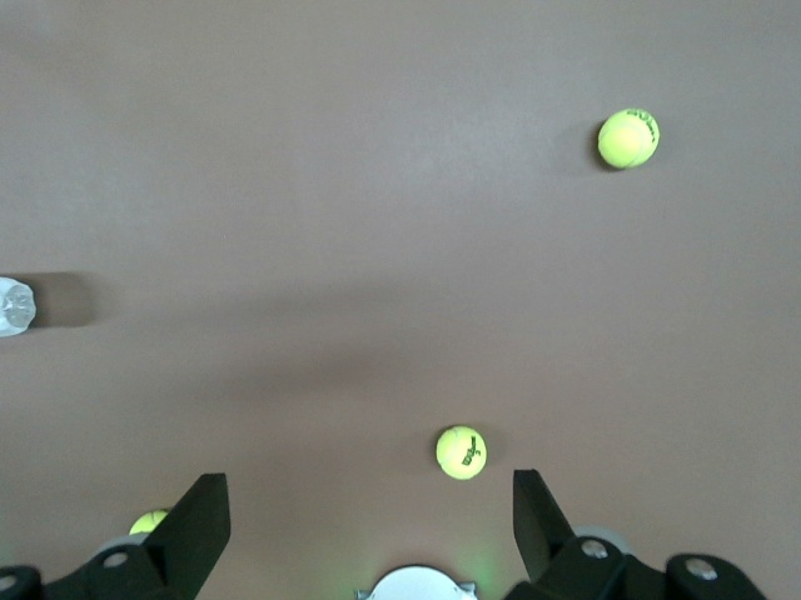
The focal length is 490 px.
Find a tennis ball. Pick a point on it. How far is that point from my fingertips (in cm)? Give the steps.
Where the fingertips would meet: at (371, 478), depth ≈ 16.4 cm
Tennis ball: at (630, 131), depth ≈ 55.7 cm
Ahead = object depth - fingertip depth = 55.7 - 16.4 = 39.3 cm
Right of the fingertips ≈ 27.4 cm
Down from the fingertips ≈ -25.7 cm
Total distance = sqrt(ahead^2 + right^2 + down^2) = sqrt(39.3^2 + 27.4^2 + (-25.7)^2) = 54.4 cm
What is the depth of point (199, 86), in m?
0.611
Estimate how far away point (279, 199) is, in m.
0.638
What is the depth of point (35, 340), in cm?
68.1
